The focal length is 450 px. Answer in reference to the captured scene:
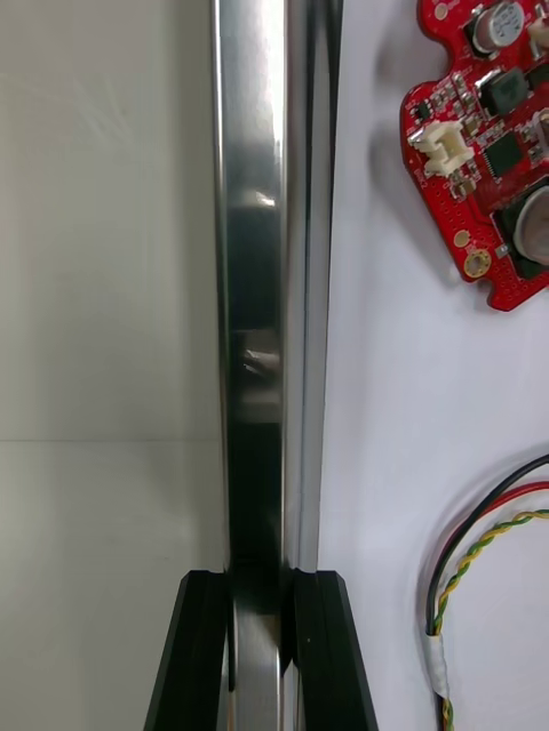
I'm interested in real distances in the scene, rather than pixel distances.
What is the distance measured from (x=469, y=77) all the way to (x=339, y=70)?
2.5 centimetres

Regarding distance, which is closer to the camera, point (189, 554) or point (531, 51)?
point (531, 51)

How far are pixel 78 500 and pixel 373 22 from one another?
12.6 centimetres

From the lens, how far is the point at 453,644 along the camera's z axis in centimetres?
13.3

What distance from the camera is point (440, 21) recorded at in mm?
81

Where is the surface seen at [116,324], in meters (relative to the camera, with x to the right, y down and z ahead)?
(-0.034, -0.009, 0.102)

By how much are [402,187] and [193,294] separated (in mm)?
51

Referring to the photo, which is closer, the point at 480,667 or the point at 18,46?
the point at 18,46

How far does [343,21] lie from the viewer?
87 mm

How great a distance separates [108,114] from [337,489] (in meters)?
0.100

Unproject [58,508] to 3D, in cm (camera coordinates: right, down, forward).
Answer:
(-5.3, 3.7, 11.5)

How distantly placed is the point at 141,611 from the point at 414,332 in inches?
4.15

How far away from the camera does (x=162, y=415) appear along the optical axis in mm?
109

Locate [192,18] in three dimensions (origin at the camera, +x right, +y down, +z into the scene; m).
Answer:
(-0.014, -0.068, 0.087)

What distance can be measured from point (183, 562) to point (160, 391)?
4.9 centimetres

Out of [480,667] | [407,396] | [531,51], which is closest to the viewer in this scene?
[531,51]

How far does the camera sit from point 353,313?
103mm

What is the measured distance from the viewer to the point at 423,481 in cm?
11.6

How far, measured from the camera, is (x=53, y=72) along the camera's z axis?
3.46 inches

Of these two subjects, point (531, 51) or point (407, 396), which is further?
point (407, 396)

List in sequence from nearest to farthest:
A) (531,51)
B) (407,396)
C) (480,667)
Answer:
(531,51), (407,396), (480,667)

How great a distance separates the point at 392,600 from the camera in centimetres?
12.7

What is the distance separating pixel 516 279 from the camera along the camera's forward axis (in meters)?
0.100
